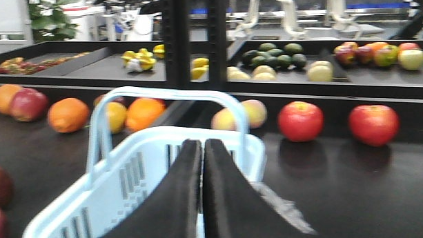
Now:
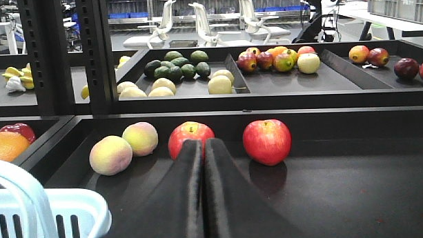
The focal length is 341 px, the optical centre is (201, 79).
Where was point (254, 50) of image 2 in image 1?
[351, 44]
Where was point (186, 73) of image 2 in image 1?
[282, 63]
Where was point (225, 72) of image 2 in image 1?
[325, 63]
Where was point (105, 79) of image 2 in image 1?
[221, 62]
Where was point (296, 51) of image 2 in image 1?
[397, 47]
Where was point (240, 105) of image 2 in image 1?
[344, 92]
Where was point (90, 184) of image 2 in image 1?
hidden
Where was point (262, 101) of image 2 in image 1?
[365, 90]
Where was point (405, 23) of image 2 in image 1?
out of view
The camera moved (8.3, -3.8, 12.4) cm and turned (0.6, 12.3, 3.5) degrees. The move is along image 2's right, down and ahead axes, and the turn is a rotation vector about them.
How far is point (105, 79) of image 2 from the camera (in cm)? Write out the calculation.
Same point in image 1: (221, 62)
Lens distortion: small
Without the rotation = (221, 62) rotated by (-0.6, -12.3, -3.5) degrees = (146, 66)
Shift in x = 146 - 105 = 41 px
Pixels from centre = 146 - 201 = -55 px
Depth = (focal length * move right - pixels from centre * move ahead) / shift = (341 * 8.3 - (-55) * 12.4) / 41 = (2830.3 - (-682)) / 41 = 3512.3 / 41 = 85.7 cm
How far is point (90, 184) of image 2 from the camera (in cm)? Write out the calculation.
Same point in image 1: hidden, so can't triangulate
Estimated depth ≈ 67.1 cm
